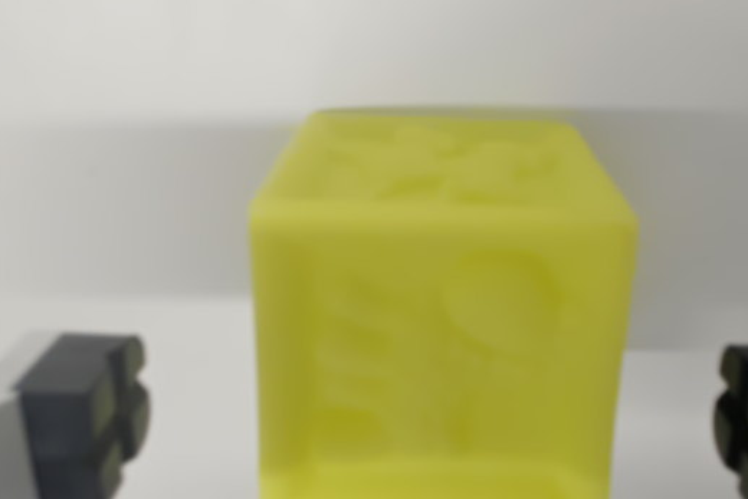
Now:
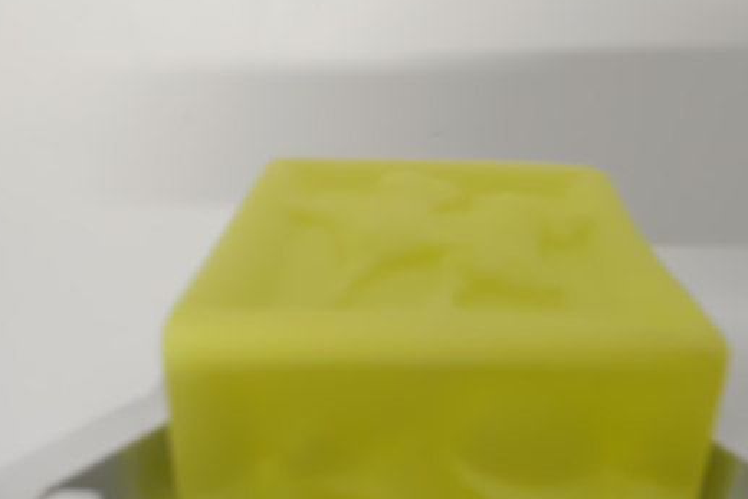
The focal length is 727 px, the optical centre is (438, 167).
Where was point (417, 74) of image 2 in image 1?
[408, 113]
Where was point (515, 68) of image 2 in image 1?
[541, 106]
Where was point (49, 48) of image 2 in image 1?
out of view
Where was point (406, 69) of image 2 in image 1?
[393, 107]
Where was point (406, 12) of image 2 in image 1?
[392, 30]
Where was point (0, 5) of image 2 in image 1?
out of view
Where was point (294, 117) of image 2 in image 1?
[242, 171]
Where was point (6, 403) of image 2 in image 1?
out of view
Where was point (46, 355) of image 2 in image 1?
out of view
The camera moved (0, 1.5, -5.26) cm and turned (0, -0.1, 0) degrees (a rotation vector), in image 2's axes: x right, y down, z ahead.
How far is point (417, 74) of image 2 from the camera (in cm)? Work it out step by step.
In image 1: (408, 113)
Lens distortion: small
With the camera's turn undone = (408, 113) rotated by (0, 0.1, 0) degrees = (409, 113)
Shift in y = 113 - 74 = 39 px
Pixels from centre = 113 - 167 = -54 px
Depth = (focal length * move down - pixels from centre * move ahead) / shift = (727 * 1.5 - (-54) * (-5.26)) / 39 = (1090.5 - 284.04) / 39 = 806.46 / 39 = 20.7 cm
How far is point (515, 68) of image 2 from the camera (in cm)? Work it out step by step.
In image 1: (541, 106)
Lens distortion: small
With the camera's turn undone = (541, 106) rotated by (0, 0.1, 0) degrees = (542, 106)
Shift in y = 106 - 68 = 38 px
Pixels from centre = 106 - 167 = -61 px
Depth = (focal length * move down - pixels from centre * move ahead) / shift = (727 * 1.5 - (-61) * (-5.26)) / 38 = (1090.5 - 320.86) / 38 = 769.64 / 38 = 20.3 cm
